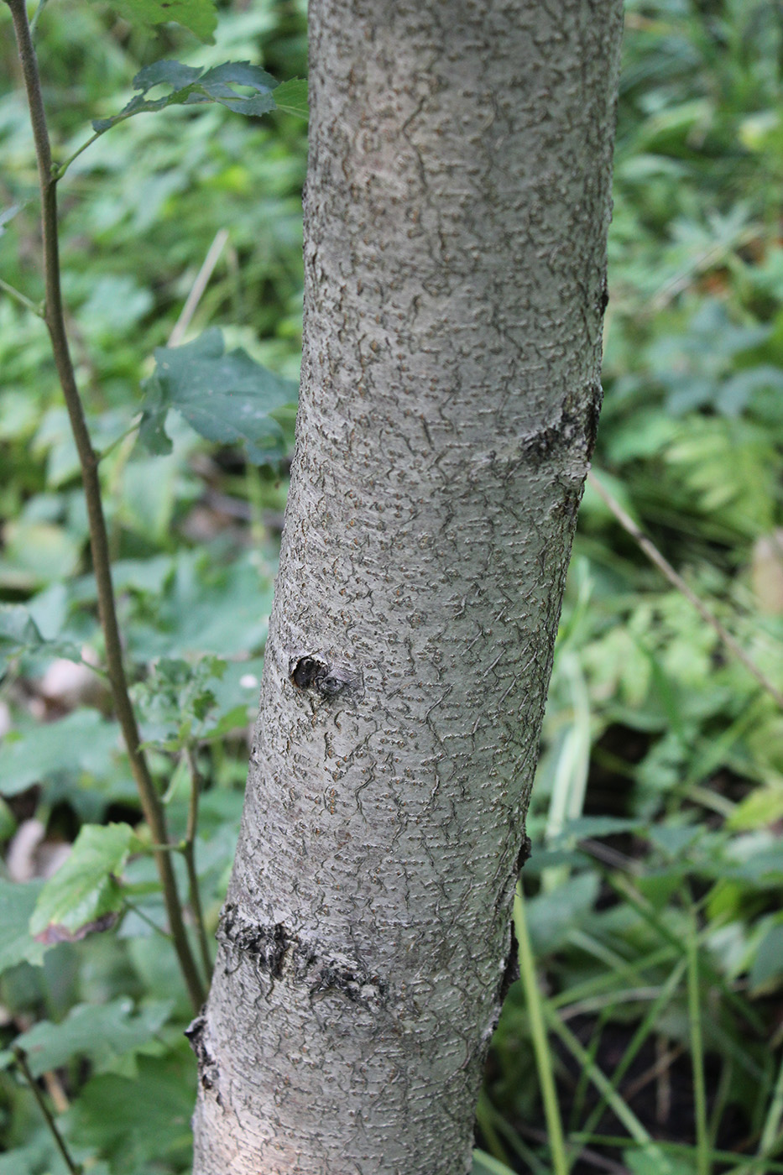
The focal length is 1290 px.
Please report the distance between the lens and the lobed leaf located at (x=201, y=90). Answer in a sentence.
It's roughly 0.458 m from the lens.
